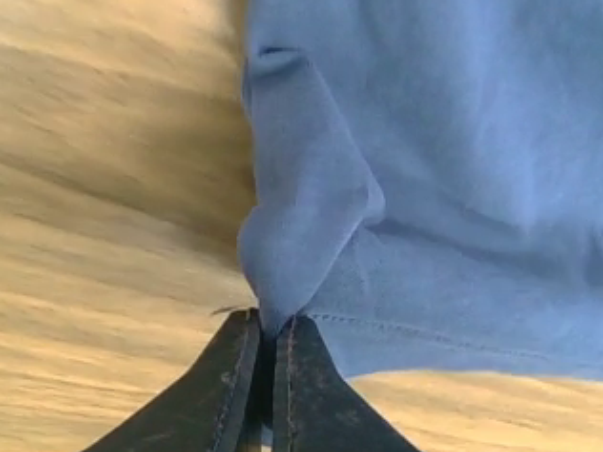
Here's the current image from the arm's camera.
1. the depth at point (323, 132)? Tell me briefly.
From the viewpoint of this photo, point (323, 132) is 16.1 centimetres away.
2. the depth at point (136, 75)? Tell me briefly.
From the viewpoint of this photo, point (136, 75) is 15.6 centimetres away.
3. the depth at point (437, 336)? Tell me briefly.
From the viewpoint of this photo, point (437, 336) is 20.0 centimetres away.
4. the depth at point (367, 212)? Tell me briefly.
From the viewpoint of this photo, point (367, 212) is 17.3 centimetres away.
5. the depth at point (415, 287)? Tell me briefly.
From the viewpoint of this photo, point (415, 287) is 18.9 centimetres away.
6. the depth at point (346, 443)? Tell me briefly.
From the viewpoint of this photo, point (346, 443) is 8.1 centimetres away.
